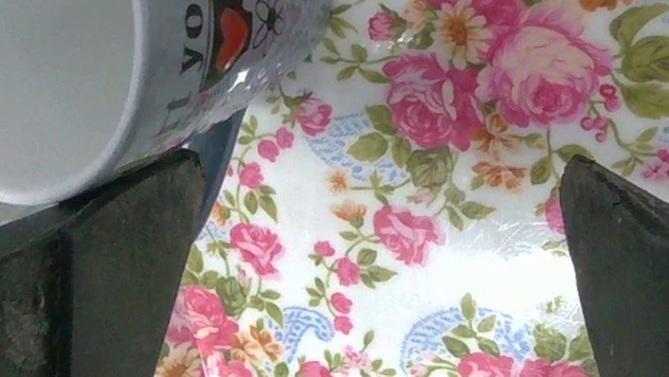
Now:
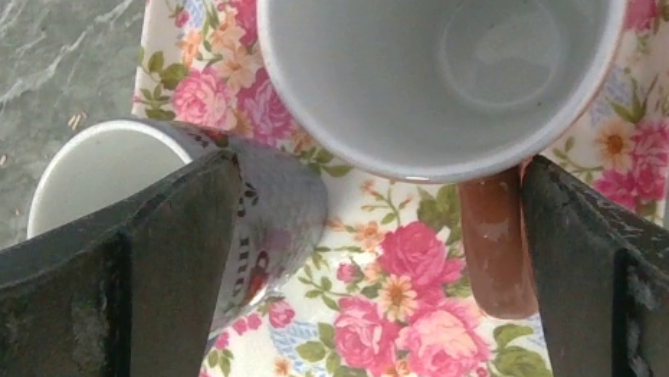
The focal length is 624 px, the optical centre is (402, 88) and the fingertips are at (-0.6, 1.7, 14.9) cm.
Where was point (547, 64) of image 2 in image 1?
out of view
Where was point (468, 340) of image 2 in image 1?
[576, 53]
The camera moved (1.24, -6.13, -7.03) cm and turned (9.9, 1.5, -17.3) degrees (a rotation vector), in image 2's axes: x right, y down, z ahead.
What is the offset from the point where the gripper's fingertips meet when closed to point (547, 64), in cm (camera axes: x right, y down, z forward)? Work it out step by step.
Same point in image 1: out of view, so can't triangulate
Depth ≈ 20.7 cm
Right of the camera = (x - centre x) · depth / focal length = (547 - 402) · 20.7 / 624 = 4.8 cm
Down from the camera = (y - centre y) · depth / focal length = (64 - 88) · 20.7 / 624 = -0.8 cm
Offset = (right, down, depth) - fingertips = (4.8, -0.8, 20.7) - (-0.6, 1.7, 14.9) = (5.4, -2.5, 5.8) cm
Would the fingertips close on that exact spot? no
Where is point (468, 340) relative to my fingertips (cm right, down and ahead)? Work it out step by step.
Same point in image 1: (576, 53)
Lens distortion: small
With the camera's turn undone = (576, 53) rotated by (-9.9, -1.5, 17.3) degrees = (547, 211)
Shift in y = 211 - 340 = -129 px
Pixels from centre = 211 - 88 = 123 px
Depth = (focal length · move down - pixels from centre · move ahead) / shift = (624 · (-6.13) - 123 · (-7.03)) / (-129) = (-3825.12 - (-864.69)) / (-129) = -2960.43 / (-129) = 22.9 cm
Right of the camera = (x - centre x) · depth / focal length = (468 - 402) · 22.9 / 624 = 2.4 cm
Down from the camera = (y - centre y) · depth / focal length = (340 - 88) · 22.9 / 624 = 9.2 cm
Offset = (right, down, depth) - fingertips = (2.4, 9.2, 22.9) - (-0.6, 1.7, 14.9) = (3.0, 7.5, 8.0) cm
Would the fingertips close on that exact spot? no
